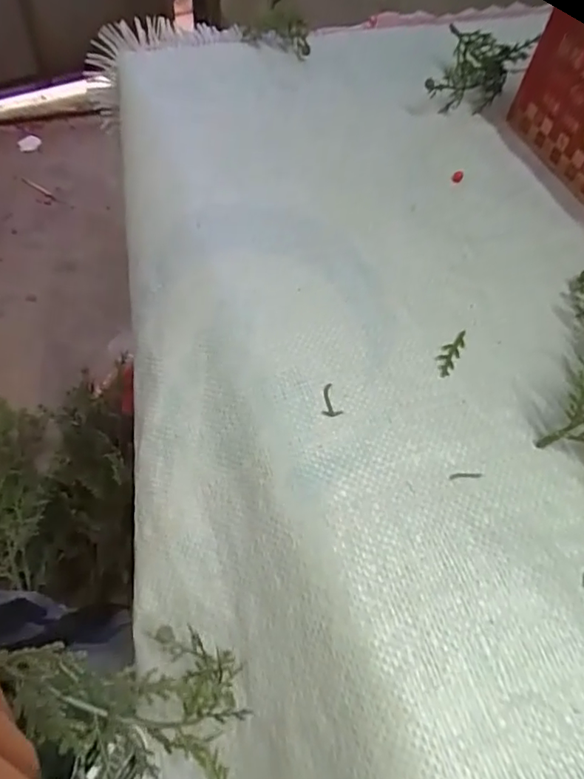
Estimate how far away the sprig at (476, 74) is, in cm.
40.3
